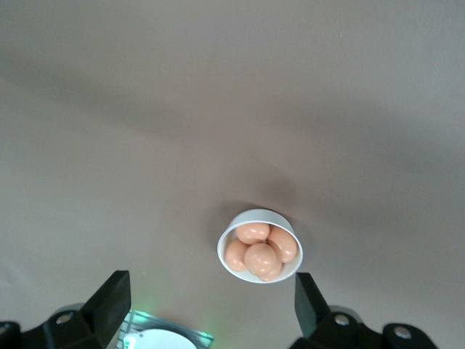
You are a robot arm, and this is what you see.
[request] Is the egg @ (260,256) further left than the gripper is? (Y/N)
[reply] N
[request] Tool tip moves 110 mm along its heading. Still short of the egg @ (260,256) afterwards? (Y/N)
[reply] Y
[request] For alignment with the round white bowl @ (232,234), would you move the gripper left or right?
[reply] right
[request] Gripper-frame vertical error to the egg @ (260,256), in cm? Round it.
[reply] down 6 cm
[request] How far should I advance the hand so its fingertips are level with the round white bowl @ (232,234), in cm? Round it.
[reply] 24 cm
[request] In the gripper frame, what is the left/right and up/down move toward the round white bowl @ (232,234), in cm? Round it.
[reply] right 1 cm, then down 6 cm
